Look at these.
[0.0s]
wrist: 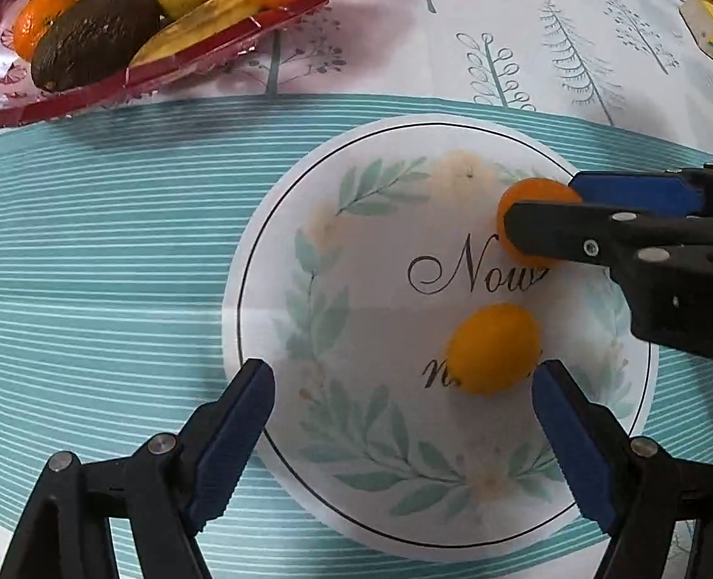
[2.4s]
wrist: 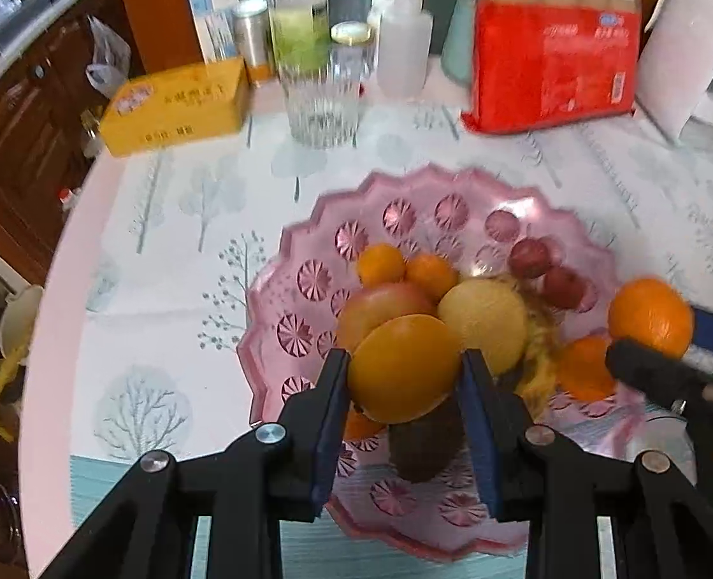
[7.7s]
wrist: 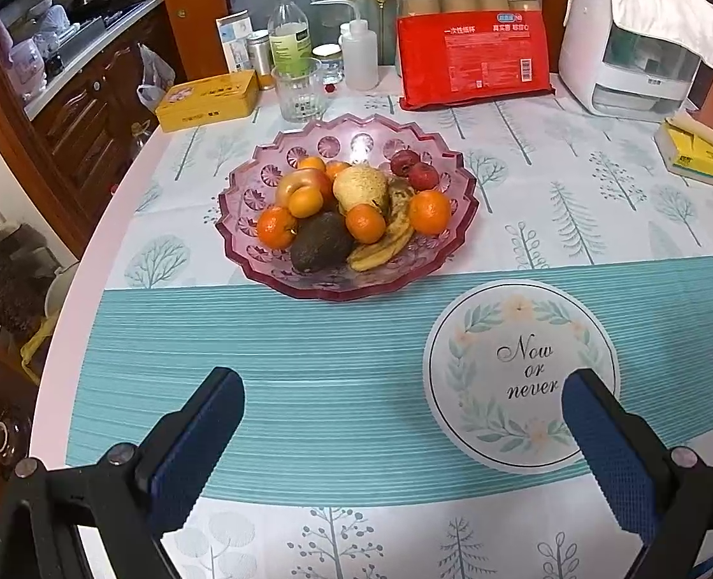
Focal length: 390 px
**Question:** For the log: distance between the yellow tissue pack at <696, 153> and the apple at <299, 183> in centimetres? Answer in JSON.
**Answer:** {"result_cm": 62.7}

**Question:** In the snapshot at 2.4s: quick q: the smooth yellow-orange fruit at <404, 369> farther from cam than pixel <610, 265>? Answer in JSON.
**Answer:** {"result": false}

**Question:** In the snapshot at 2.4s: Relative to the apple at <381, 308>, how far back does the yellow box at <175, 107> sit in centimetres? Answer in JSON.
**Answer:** {"result_cm": 13.8}

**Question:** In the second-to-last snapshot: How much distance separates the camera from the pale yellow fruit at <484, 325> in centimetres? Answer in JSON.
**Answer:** {"result_cm": 23.0}

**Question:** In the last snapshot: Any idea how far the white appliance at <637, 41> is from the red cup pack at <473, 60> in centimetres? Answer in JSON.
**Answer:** {"result_cm": 29.9}

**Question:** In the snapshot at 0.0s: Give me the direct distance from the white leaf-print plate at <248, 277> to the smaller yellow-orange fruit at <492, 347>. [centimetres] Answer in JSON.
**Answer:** {"result_cm": 9.7}

